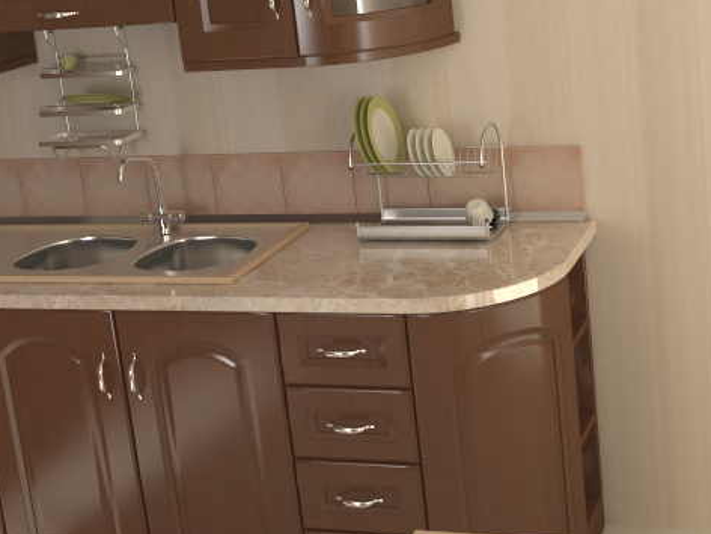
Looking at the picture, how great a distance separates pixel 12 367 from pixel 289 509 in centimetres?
76

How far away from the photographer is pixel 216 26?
314cm

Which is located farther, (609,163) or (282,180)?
(282,180)

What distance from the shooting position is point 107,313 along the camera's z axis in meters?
3.14

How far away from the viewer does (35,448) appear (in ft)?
11.0

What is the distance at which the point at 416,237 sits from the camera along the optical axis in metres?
3.23

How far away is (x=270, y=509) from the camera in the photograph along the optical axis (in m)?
3.14

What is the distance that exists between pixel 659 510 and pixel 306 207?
47.4 inches

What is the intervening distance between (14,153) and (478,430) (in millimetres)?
1663

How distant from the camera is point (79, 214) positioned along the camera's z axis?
150 inches

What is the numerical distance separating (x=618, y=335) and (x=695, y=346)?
193mm

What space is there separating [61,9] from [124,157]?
536mm

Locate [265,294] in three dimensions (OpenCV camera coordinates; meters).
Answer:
(-0.19, 0.06, 2.98)

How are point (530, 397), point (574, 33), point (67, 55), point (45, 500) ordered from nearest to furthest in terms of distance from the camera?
point (530, 397), point (574, 33), point (45, 500), point (67, 55)

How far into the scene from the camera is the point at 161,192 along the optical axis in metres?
3.68

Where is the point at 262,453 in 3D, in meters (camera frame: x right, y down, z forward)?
(-0.21, 0.42, 3.10)

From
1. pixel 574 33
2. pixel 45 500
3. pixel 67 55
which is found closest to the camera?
pixel 574 33

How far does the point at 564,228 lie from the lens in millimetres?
3205

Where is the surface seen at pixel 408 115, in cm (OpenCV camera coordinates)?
(13, -38, 336)

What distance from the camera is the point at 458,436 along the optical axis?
2924 millimetres

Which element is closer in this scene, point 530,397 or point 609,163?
point 530,397

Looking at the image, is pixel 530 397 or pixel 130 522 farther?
pixel 130 522

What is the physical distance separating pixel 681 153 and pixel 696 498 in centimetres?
90
